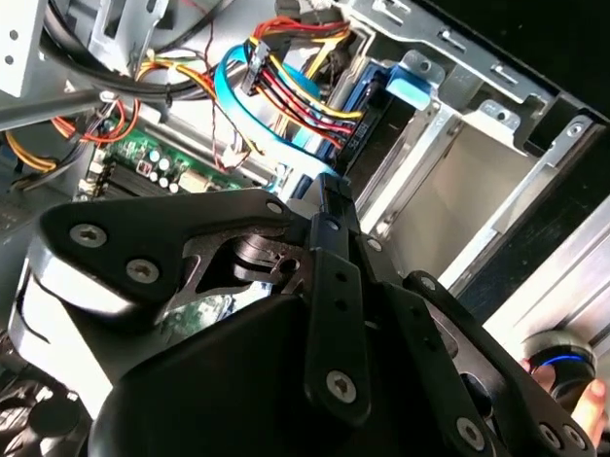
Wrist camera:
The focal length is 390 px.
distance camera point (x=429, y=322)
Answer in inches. 3.6 inches
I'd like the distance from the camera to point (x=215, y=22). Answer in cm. 28.7 centimetres
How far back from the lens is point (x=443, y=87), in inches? 6.0 inches
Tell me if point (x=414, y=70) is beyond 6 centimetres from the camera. Yes
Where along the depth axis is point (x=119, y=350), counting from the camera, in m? 0.067 metres
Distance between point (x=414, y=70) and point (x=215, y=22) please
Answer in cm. 20.1 centimetres
